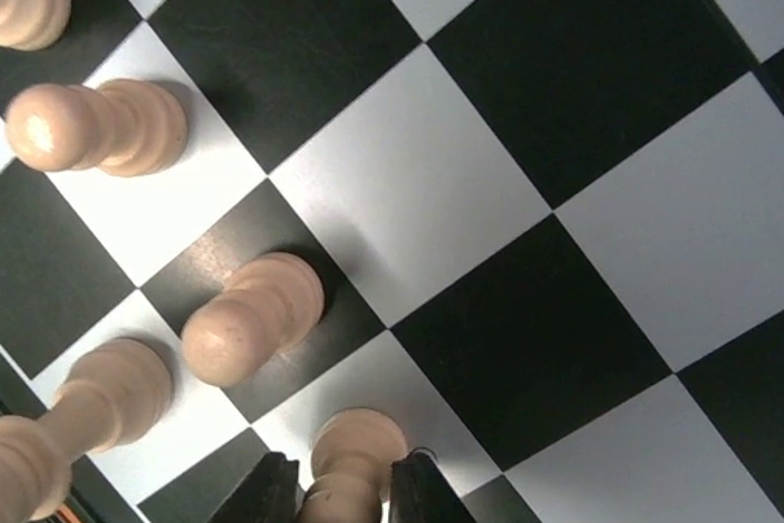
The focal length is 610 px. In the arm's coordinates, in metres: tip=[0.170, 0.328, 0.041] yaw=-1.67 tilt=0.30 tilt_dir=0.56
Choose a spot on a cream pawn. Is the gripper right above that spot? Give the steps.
Cream pawn: pixel (345, 494)
Where the gripper would land: (350, 487)
Error right in the image ≈ 0.000 m
Error up in the image ≈ 0.005 m
Image right, in the arm's axes = (cos(yaw), sin(yaw)) = (cos(-1.67), sin(-1.67)) = (-0.099, -0.995)
Image up, in the arm's axes = (-sin(yaw), cos(yaw)) = (0.995, -0.099)
Move = error right · image right + error up · image up = 0.000 · (-0.099, -0.995) + 0.005 · (0.995, -0.099) = (0.005, 0.000) m
New position = tip + move = (0.170, 0.328) + (0.005, 0.000) = (0.175, 0.328) m
Distance to move = √(0.005² + 0.000²) = 0.005 m
Lined up (within 0.02 m)? 0.005 < 0.02, so yes
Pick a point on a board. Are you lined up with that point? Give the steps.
Board: pixel (498, 197)
Where the gripper would land: (350, 487)
Error right in the image ≈ 0.021 m
Error up in the image ≈ 0.045 m
Image right, in the arm's axes = (cos(yaw), sin(yaw)) = (cos(-1.67), sin(-1.67)) = (-0.099, -0.995)
Image up, in the arm's axes = (-sin(yaw), cos(yaw)) = (0.995, -0.099)
Move = error right · image right + error up · image up = 0.021 · (-0.099, -0.995) + 0.045 · (0.995, -0.099) = (0.043, -0.025) m
New position = tip + move = (0.170, 0.328) + (0.043, -0.025) = (0.213, 0.303) m
Distance to move = √(0.043² + (-0.025)²) = 0.050 m
Lined up (within 0.02 m)? 0.050 ≥ 0.02, so no
